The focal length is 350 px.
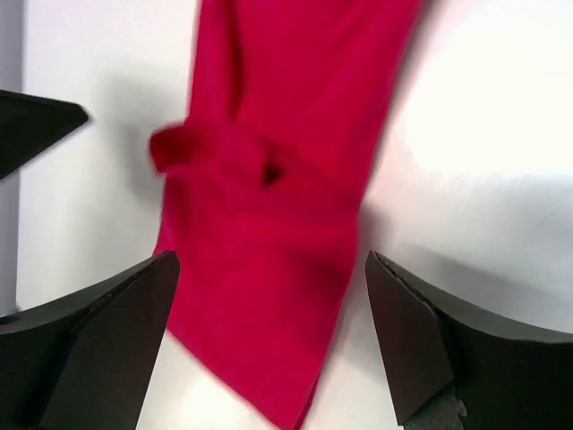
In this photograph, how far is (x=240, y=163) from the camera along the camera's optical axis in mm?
261

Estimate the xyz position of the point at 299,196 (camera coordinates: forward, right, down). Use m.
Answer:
(0.238, 0.009, -0.016)

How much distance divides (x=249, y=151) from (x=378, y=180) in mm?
96

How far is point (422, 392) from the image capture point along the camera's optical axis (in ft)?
0.30

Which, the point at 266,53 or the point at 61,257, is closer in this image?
the point at 266,53

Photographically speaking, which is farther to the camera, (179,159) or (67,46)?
(67,46)

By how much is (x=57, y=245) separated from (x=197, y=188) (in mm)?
355

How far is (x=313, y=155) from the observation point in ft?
0.75

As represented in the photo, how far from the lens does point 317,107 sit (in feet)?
0.73

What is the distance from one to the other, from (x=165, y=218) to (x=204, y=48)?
0.15 meters

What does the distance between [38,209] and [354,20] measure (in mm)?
566

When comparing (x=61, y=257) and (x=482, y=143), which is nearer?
(x=482, y=143)

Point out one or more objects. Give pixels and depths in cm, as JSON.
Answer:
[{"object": "shirt", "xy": [286, 179], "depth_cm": 24.1}, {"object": "dark wedge", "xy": [31, 125], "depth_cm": 20.8}]

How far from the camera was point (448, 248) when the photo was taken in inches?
7.69

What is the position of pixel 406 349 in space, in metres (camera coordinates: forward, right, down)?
(0.102, 0.035, 0.038)

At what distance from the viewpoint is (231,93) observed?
26.5 cm

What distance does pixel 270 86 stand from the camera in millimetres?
245

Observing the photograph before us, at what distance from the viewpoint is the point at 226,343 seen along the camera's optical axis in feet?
0.94
